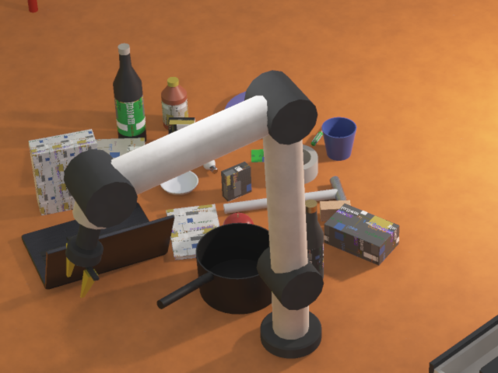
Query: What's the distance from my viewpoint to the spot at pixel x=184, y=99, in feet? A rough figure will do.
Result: 13 ft
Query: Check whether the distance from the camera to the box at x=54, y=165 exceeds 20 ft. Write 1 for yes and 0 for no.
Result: 0
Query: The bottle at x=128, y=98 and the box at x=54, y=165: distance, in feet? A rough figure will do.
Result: 1 ft
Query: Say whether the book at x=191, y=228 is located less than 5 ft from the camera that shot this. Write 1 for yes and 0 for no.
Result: 0
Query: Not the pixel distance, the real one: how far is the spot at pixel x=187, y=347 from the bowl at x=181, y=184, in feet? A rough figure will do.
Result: 2 ft
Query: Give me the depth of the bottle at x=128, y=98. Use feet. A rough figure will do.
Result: 13 ft
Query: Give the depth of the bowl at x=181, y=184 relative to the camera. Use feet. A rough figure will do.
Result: 13 ft
